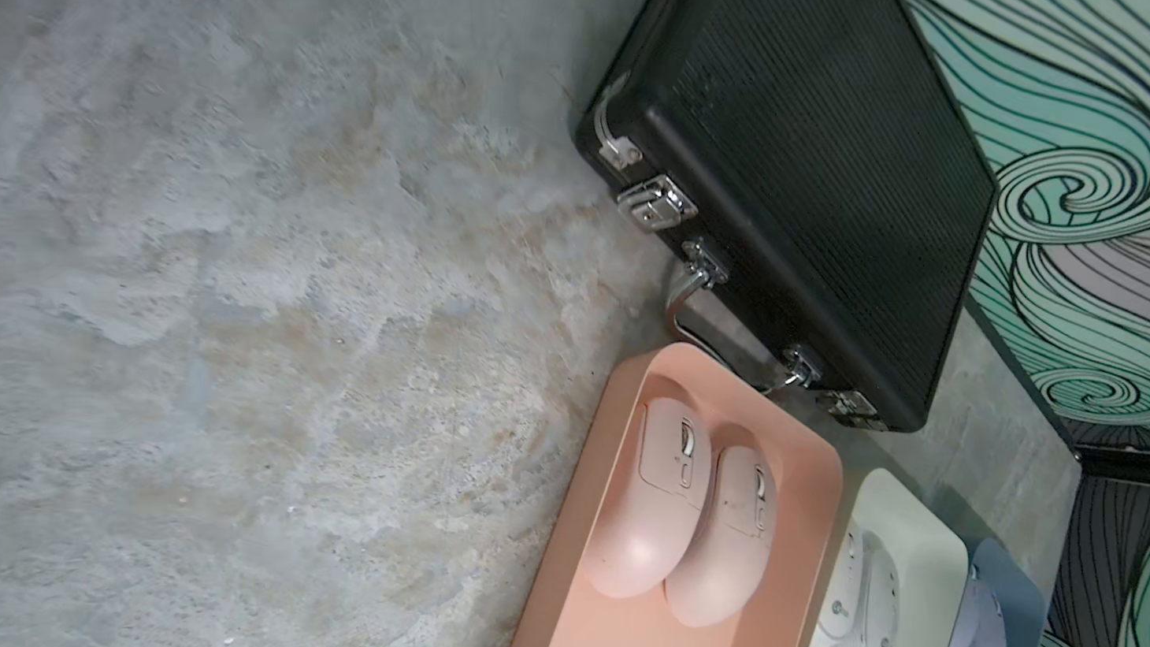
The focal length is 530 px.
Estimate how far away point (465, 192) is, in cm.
26.2
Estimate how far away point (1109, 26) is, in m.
0.321
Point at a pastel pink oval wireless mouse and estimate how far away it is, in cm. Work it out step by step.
Position in the image: (651, 511)
Edge pixels: (610, 486), (699, 519)
Span in pixels = √((699 - 610)² + (519 - 486)²) = 95 px
True span ≈ 5.5 cm
Distance from the camera = focal length × true span / span in pixels = 530 × 5.5 / 95 = 30.7 cm
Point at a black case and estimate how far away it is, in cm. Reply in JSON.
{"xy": [772, 133], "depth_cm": 27.6}
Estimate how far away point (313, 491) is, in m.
0.234
